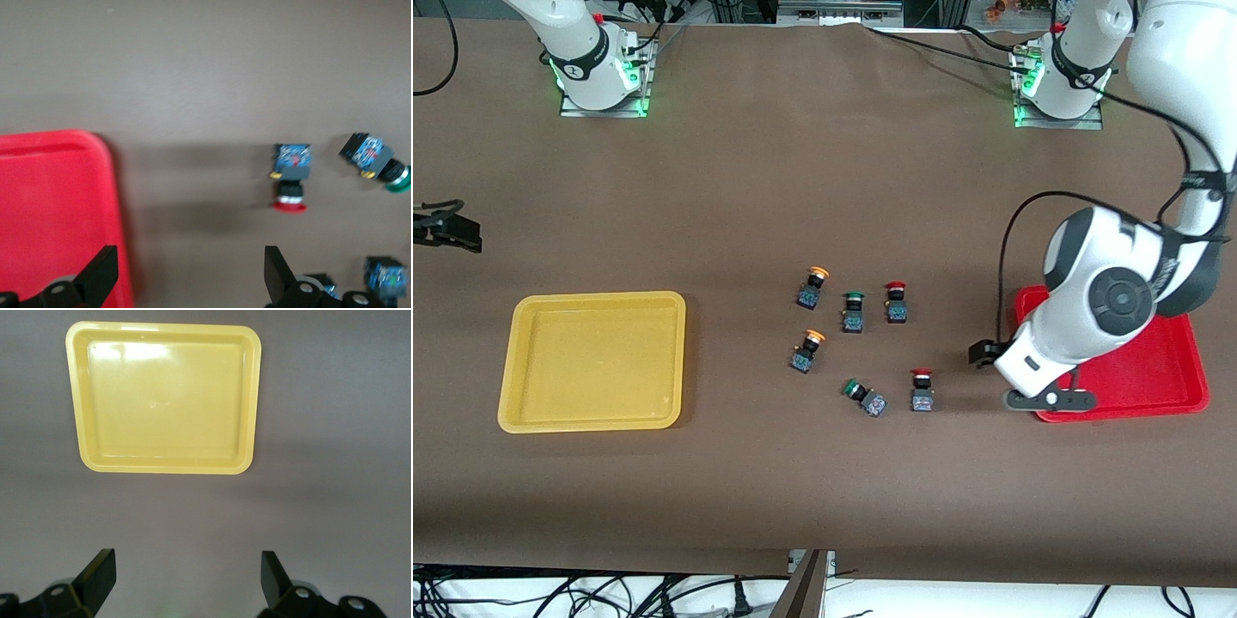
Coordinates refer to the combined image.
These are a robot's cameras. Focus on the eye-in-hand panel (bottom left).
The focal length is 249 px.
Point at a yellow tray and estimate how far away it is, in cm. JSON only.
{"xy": [166, 399], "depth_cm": 47.5}
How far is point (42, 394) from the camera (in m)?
0.470
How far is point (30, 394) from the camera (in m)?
0.470
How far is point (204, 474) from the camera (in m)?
0.520
